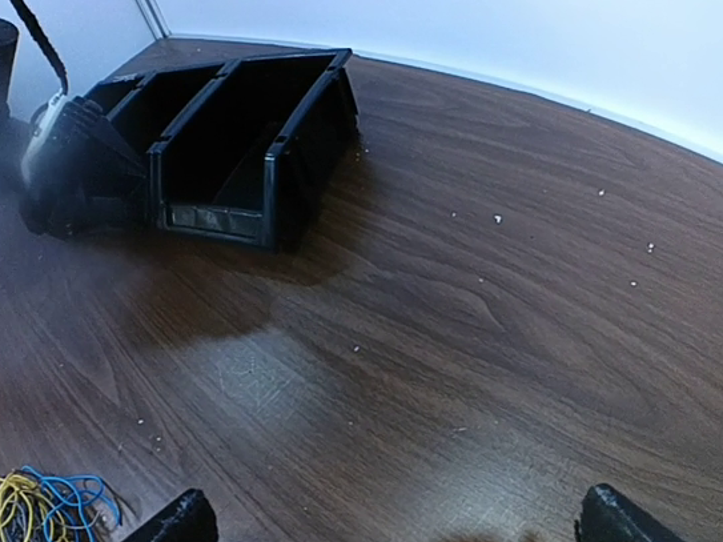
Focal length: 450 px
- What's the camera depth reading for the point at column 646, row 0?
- 11 inches
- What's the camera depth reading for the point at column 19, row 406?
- 12 inches
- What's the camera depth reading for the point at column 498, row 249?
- 12 inches
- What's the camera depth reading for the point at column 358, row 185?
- 14 inches
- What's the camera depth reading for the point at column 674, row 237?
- 11 inches
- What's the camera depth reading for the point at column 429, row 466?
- 9 inches
